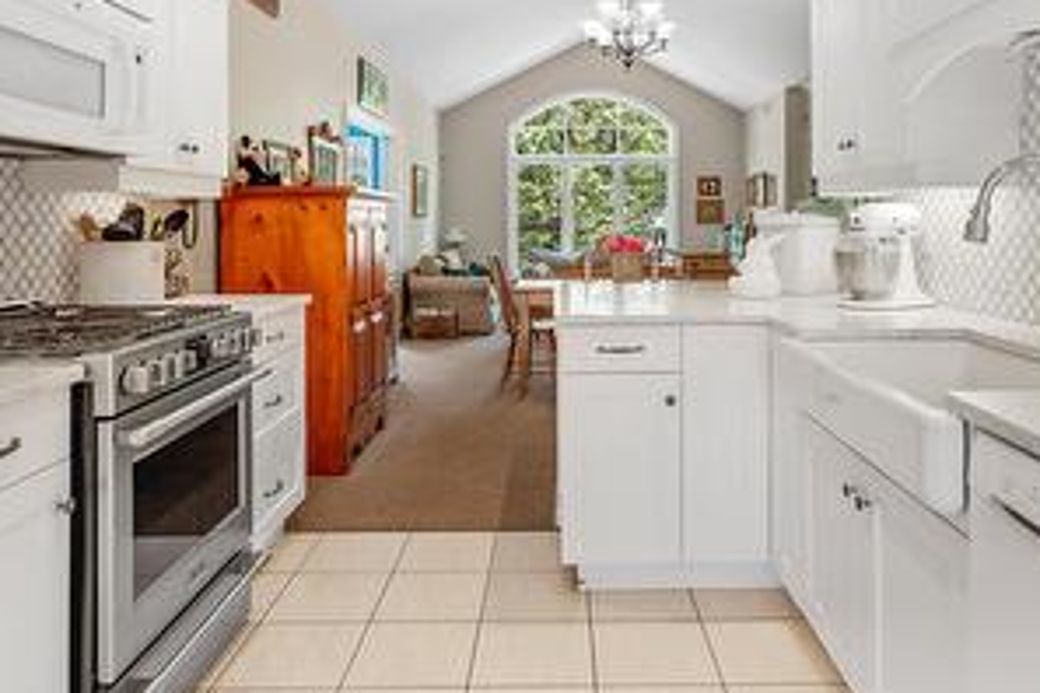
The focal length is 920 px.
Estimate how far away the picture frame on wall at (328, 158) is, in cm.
615.0
